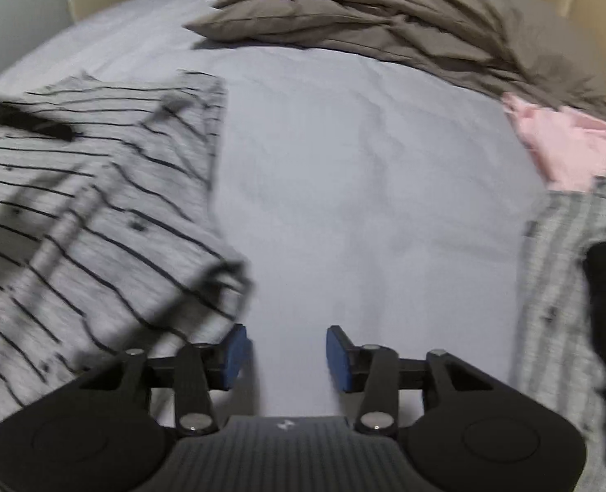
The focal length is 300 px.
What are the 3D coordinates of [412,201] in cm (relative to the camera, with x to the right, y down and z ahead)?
(9.7, -4.0, 25.9)

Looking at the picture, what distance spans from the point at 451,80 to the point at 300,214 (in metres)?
0.41

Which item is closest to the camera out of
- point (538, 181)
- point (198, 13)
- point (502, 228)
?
point (502, 228)

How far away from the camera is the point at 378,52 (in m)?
0.43

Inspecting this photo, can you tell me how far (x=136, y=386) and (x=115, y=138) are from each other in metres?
0.29

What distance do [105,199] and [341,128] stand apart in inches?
9.51

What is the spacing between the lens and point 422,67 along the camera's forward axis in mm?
427

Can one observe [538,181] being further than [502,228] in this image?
Yes

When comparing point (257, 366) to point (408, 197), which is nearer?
point (257, 366)

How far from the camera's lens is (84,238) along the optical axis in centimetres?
19.5

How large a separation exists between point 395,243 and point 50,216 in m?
0.30

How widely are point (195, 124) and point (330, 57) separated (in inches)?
10.68

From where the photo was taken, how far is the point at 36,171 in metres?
0.23

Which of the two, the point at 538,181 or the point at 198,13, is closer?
the point at 538,181

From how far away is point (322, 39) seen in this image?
0.43 m

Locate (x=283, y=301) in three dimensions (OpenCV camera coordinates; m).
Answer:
(-0.013, 0.036, 0.198)

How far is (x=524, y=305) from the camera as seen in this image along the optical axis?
0.20 metres

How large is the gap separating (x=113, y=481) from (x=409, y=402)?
15.7 centimetres

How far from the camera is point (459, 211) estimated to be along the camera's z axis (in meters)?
0.26

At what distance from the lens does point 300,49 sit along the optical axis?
1.418 ft

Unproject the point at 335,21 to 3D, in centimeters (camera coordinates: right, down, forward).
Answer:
(5.7, -36.8, 40.2)

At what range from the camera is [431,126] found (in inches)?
13.22

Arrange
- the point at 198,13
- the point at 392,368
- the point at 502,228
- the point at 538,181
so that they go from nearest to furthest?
the point at 392,368
the point at 502,228
the point at 538,181
the point at 198,13
